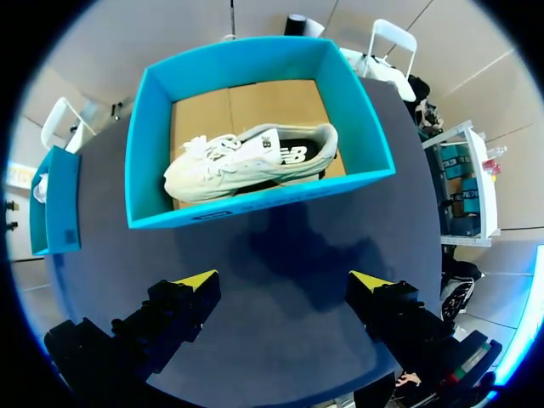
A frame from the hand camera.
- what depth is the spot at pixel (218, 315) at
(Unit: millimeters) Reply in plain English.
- The camera is separated from the spot at pixel (218, 315) by 300mm.
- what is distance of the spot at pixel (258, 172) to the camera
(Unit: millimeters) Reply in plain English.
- The depth of the spot at pixel (258, 172) is 229mm.
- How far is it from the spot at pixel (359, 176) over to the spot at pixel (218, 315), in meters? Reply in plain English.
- The vector from the spot at pixel (359, 176) to the spot at pixel (218, 315) has a length of 0.356m.
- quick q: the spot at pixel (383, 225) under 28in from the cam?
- yes
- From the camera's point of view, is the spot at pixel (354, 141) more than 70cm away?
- no
